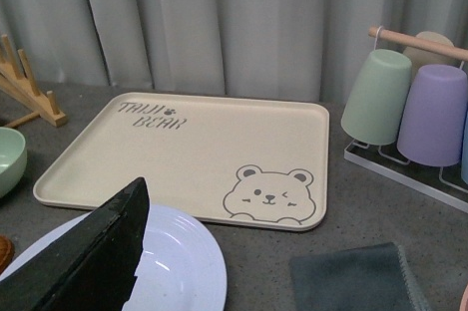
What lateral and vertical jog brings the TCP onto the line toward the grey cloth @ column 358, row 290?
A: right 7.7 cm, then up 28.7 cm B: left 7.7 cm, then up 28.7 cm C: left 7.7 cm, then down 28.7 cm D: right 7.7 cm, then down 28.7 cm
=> D: right 7.7 cm, then down 28.7 cm
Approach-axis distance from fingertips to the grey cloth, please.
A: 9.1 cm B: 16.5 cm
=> B: 16.5 cm
